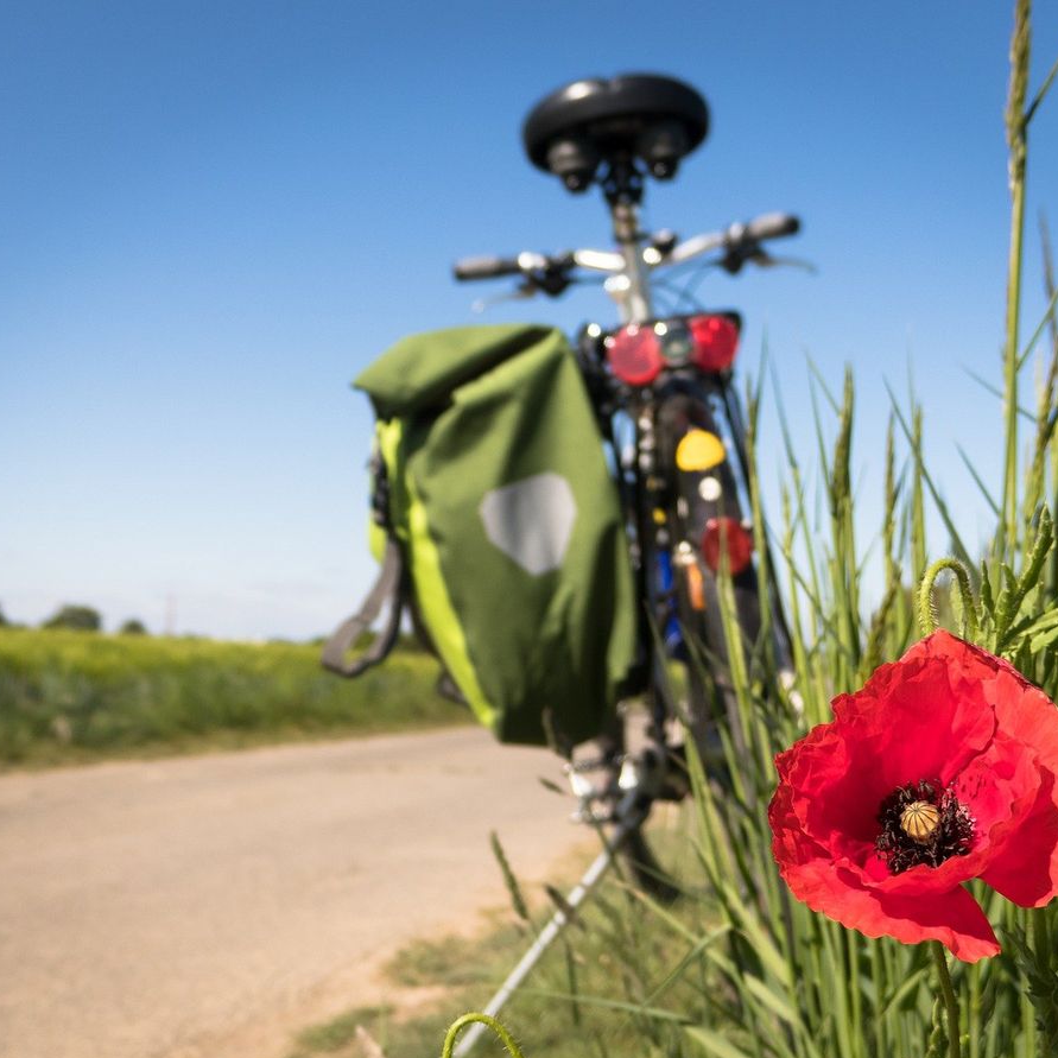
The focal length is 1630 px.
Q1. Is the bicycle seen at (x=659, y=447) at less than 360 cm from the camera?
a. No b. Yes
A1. b.

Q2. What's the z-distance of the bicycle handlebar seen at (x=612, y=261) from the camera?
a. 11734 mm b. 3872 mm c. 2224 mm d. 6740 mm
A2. c.

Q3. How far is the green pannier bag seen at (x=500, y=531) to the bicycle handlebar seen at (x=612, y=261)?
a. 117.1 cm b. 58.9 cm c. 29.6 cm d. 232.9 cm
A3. b.

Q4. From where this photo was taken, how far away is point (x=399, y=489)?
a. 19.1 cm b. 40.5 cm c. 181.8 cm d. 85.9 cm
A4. c.

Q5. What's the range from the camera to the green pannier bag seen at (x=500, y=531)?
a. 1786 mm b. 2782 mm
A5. a.

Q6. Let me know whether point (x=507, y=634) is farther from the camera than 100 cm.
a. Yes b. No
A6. a.

